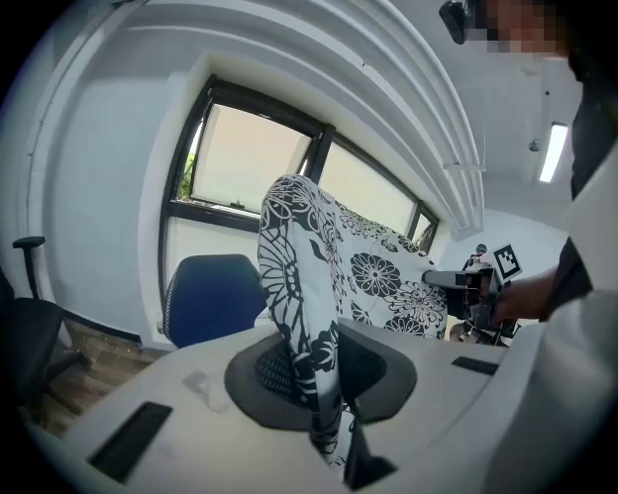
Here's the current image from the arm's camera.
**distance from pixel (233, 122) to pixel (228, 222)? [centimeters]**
My estimate is 75 centimeters.

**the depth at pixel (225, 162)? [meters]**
0.96 meters, roughly.

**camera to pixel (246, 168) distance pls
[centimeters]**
Roughly 103 centimeters.

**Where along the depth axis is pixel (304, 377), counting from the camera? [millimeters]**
Depth: 76 millimeters.

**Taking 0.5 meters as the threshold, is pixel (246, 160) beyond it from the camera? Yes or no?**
yes

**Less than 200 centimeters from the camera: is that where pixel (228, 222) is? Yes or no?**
yes

